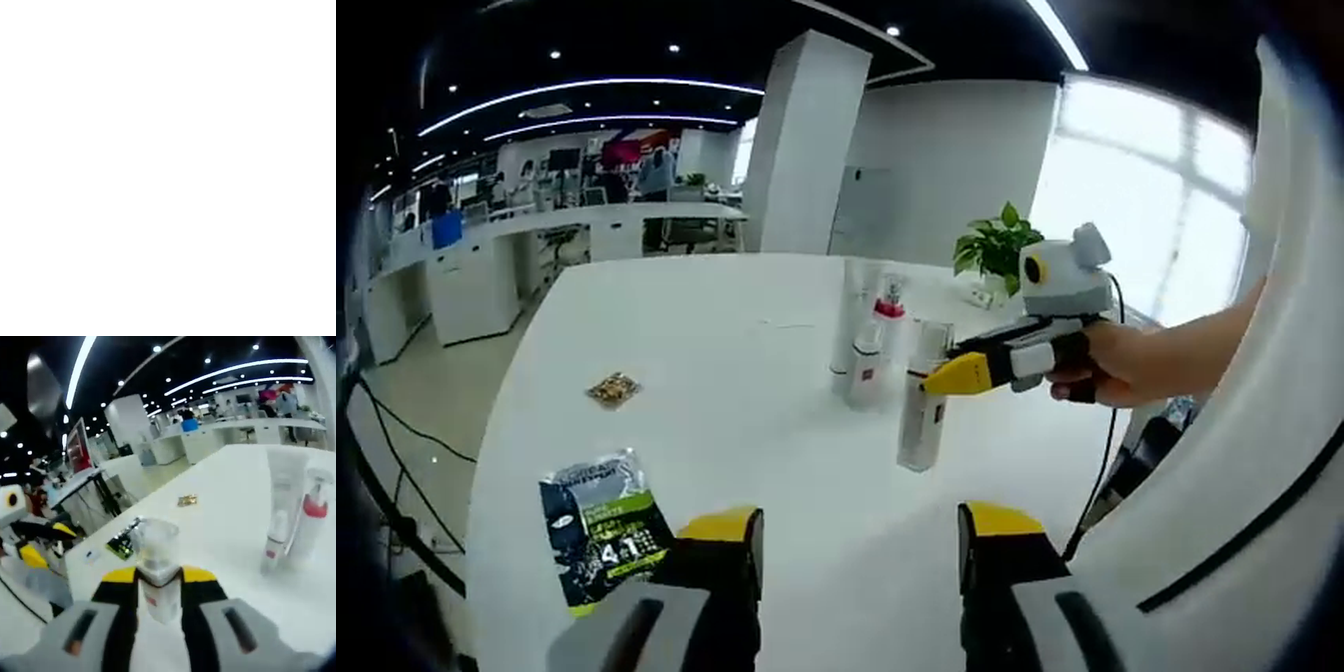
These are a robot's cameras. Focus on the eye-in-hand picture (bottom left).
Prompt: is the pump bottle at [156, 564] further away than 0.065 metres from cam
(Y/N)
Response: Y

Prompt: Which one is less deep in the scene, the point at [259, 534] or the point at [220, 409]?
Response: The point at [259, 534], by the look of it.

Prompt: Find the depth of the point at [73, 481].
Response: Estimated at 0.608 metres.

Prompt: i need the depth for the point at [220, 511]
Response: I'd estimate 0.381 metres.

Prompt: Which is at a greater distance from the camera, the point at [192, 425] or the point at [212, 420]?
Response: The point at [212, 420], by depth.

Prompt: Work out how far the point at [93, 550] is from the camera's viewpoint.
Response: Roughly 0.402 metres.

